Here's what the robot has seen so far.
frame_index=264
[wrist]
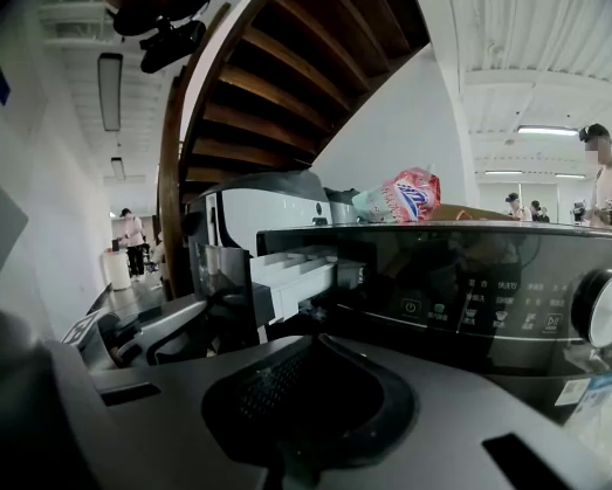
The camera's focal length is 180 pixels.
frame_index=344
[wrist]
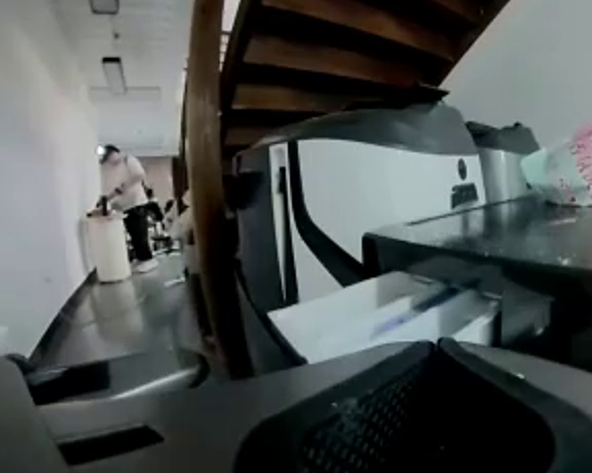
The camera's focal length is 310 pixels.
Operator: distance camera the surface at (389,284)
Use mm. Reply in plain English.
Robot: It's about 321 millimeters away.
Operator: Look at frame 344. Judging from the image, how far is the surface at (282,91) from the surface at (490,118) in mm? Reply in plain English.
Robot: It's about 1241 millimeters.
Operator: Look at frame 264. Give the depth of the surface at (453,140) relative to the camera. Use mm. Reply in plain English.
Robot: That's 1082 millimeters.
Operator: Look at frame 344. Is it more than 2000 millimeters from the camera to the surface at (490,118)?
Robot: no
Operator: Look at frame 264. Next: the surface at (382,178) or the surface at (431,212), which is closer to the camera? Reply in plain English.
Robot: It's the surface at (431,212).
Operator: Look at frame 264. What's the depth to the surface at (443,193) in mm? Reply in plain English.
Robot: It's roughly 1229 millimeters from the lens.
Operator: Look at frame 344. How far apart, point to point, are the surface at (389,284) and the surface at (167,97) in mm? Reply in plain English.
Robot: Approximately 5967 millimeters.
